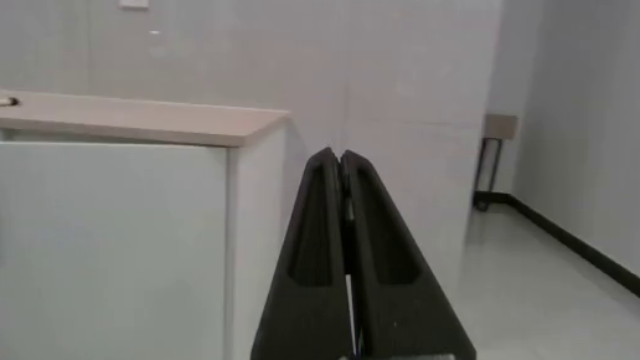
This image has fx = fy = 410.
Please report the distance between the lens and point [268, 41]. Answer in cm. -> 120.3 cm.
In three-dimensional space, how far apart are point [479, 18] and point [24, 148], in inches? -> 45.1 in.
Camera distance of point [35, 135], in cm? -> 68.3 cm.
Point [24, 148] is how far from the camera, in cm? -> 68.2 cm.
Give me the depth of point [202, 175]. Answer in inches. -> 26.0 in.
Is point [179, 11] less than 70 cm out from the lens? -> Nope.
